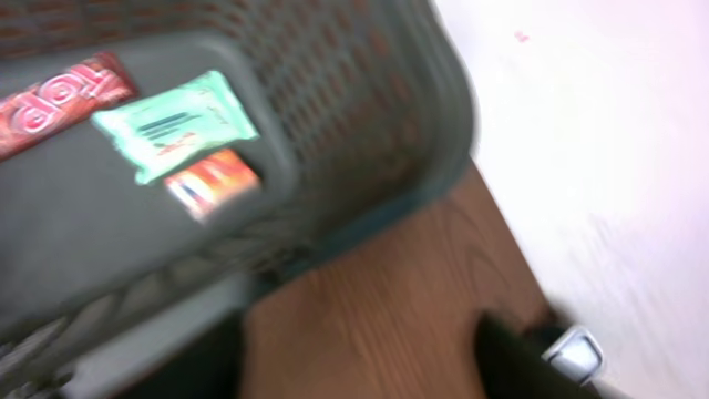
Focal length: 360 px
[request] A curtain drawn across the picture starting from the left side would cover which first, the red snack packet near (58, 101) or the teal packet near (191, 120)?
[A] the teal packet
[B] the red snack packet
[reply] [B]
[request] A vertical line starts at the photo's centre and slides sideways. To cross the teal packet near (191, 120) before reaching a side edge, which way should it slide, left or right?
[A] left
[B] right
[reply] [A]
